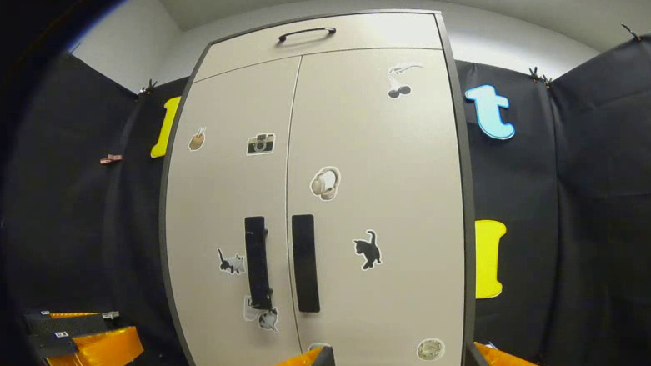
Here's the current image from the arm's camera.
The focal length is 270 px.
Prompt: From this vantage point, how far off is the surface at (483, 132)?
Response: The distance from the camera to the surface at (483, 132) is 77.5 centimeters.

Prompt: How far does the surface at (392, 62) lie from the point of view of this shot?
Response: The distance between the camera and the surface at (392, 62) comes out to 40.2 centimeters.

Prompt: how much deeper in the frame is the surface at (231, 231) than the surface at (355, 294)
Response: Relative to the camera, the surface at (231, 231) is deeper than the surface at (355, 294) by 6.4 centimeters.

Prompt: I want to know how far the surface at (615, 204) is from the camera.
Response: The camera sees the surface at (615, 204) at a depth of 43.0 centimeters.

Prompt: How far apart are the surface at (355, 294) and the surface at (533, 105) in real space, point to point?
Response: Taking depth into account, the surface at (355, 294) and the surface at (533, 105) are 101.7 centimeters apart.

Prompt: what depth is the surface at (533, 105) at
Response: The photo places the surface at (533, 105) at a depth of 76.8 centimeters.

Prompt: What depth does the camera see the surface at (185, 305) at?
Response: Along the camera's viewing axis, the surface at (185, 305) is 40.8 centimeters out.

